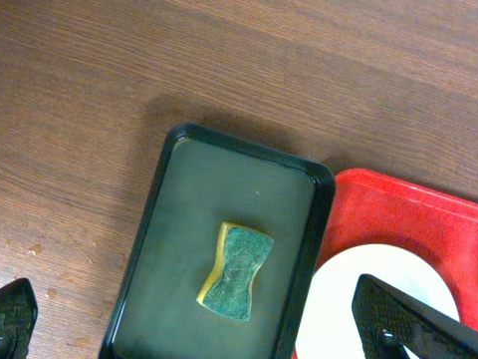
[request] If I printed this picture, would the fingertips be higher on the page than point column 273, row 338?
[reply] yes
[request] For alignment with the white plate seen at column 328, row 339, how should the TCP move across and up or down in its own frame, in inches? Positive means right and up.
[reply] 5.9, -9.8
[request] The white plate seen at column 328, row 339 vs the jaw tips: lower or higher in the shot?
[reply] lower
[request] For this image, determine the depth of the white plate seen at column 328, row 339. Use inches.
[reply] 14.3
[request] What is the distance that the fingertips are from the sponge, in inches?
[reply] 10.1
